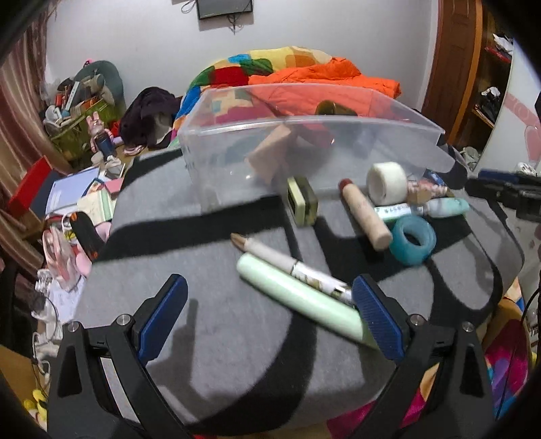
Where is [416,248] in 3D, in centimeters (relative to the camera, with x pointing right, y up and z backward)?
(10.6, -2.2, -12.2)

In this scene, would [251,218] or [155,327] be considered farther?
[251,218]

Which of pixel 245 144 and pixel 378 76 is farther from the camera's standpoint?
pixel 378 76

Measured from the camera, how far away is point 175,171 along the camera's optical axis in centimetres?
22.9

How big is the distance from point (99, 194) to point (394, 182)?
2.499 ft

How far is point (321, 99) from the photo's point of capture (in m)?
0.265

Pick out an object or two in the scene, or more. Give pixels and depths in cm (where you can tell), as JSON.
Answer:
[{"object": "grey counter", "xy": [209, 337], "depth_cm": 10.8}, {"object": "pale green tube", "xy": [297, 297], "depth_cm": 11.4}, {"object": "clear bin", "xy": [304, 148]}, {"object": "white pen", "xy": [290, 264], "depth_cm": 13.1}]

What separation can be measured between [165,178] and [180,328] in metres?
0.176

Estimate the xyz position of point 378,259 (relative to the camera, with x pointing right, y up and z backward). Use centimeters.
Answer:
(8.1, -3.1, -13.9)

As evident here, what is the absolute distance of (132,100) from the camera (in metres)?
1.283

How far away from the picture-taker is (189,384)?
85mm

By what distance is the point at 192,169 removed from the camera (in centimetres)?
15.0

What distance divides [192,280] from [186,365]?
61 mm

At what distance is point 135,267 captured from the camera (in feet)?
0.457

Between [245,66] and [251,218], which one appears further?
[245,66]

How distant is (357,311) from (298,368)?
0.155 feet

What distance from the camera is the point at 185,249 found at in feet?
0.500

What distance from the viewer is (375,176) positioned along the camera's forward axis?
6.54 inches
